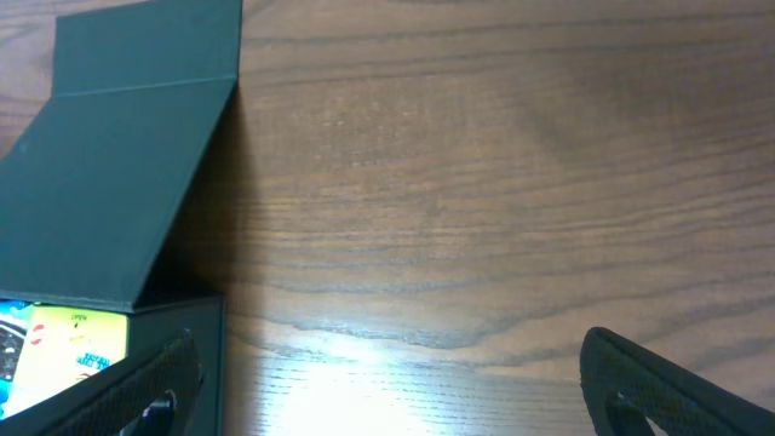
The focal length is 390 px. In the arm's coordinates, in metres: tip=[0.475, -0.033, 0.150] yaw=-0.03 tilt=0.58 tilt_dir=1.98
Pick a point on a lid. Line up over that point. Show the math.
Lid: at (98, 167)
Where the gripper would land: (453, 295)
Offset right in the picture ~ -0.255 m
Offset up in the picture ~ 0.086 m
Picture right, in the arm's axes = (cos(yaw), sin(yaw)) = (cos(-0.03), sin(-0.03)) = (1.000, -0.030)
Picture up, in the arm's axes = (-sin(yaw), cos(yaw)) = (0.030, 1.000)
Move = offset right * picture right + offset up * picture up = -0.255 * (1.000, -0.030) + 0.086 * (0.030, 1.000) = (-0.252, 0.094) m
Goal = tip + move = (0.475, -0.033) + (-0.252, 0.094) = (0.223, 0.061) m
Distance to move = sqrt((-0.252)**2 + 0.094**2) = 0.269 m
Already lined up (within 0.02 m)? 0.269 >= 0.02, so no
